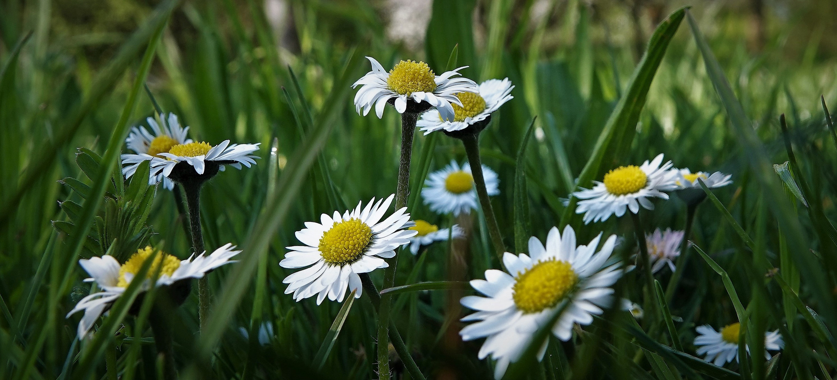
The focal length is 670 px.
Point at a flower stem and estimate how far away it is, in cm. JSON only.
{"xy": [198, 246], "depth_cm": 10.3}
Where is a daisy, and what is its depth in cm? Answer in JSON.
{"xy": [129, 270], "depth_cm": 8.8}
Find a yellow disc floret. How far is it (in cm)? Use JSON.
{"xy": [543, 285], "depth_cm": 8.2}
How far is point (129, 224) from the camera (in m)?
0.10
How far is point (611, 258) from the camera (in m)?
0.08
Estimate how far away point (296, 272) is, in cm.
9.8
